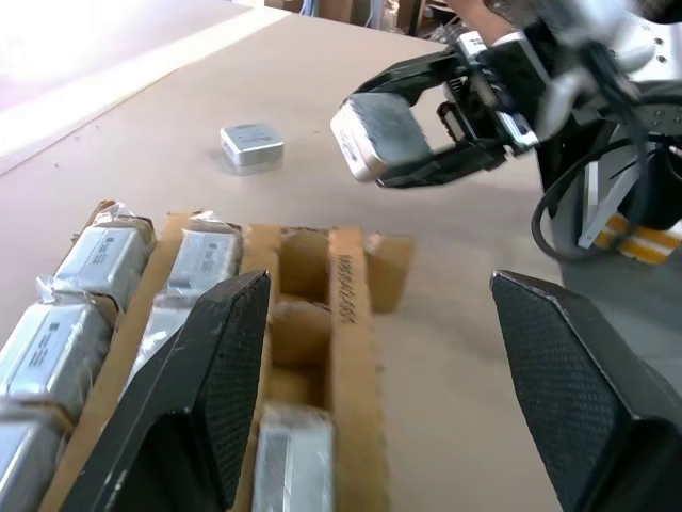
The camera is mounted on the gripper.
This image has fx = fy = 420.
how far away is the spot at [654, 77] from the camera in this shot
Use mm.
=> 207 mm
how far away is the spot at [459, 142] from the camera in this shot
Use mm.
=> 222 mm
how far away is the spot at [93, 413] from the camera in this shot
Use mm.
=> 143 mm
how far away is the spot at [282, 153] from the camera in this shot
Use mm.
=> 329 mm
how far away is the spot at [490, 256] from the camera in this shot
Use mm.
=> 275 mm
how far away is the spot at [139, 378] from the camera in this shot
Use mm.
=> 65 mm
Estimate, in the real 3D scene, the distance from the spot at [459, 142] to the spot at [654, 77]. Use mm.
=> 100 mm
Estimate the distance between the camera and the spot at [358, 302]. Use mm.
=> 187 mm
